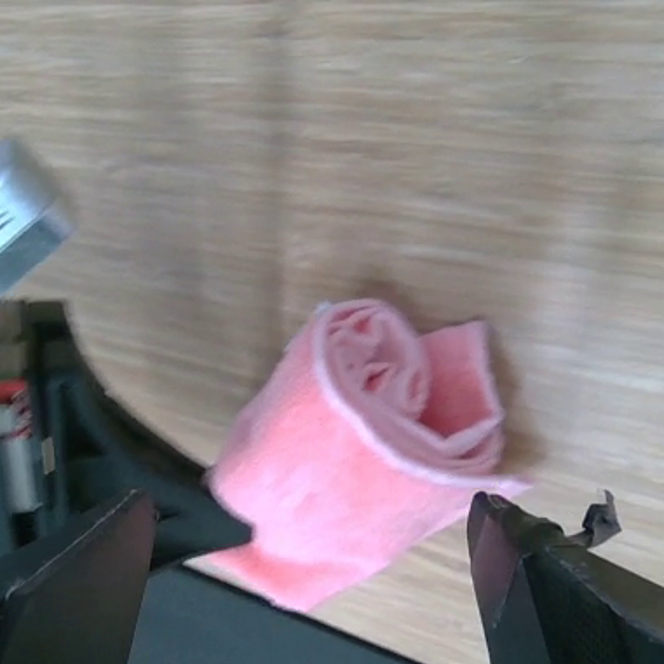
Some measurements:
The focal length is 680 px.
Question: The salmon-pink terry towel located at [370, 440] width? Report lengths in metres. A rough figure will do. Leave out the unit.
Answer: 0.12

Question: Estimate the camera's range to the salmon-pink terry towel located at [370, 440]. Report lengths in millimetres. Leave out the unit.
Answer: 231

